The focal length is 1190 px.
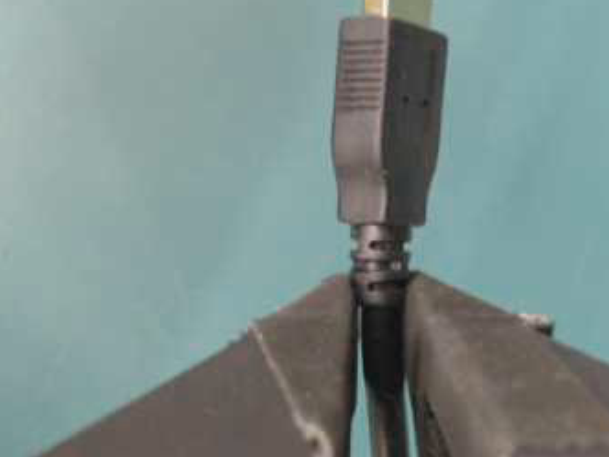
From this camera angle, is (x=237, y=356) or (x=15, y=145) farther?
(x=15, y=145)

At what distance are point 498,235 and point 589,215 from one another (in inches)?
0.87

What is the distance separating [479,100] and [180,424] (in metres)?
0.20

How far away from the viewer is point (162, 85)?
26.8 centimetres

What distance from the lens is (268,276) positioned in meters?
0.25

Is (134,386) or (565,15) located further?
(565,15)

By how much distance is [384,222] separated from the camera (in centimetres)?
15.2

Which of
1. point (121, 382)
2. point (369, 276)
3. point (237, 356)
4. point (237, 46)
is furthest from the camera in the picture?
point (237, 46)

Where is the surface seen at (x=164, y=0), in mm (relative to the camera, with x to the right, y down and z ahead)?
(-32, -52, 277)

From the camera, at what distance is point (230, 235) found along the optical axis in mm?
254

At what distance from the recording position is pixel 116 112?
0.26 m

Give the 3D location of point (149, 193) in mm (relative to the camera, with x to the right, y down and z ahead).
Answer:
(-33, -7, 256)

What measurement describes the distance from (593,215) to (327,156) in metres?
0.06

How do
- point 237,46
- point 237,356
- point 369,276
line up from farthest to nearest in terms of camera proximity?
point 237,46
point 369,276
point 237,356

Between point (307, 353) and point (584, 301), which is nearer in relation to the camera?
point (307, 353)

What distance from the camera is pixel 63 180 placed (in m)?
0.26

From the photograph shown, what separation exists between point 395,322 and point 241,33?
0.453 feet

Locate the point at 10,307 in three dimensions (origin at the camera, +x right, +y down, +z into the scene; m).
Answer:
(-0.060, 0.016, 0.243)

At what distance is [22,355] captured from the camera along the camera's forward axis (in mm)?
239

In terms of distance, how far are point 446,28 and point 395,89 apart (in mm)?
135

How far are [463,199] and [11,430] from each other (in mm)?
107

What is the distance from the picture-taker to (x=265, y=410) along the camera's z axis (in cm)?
9.2

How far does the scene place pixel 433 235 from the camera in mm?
259
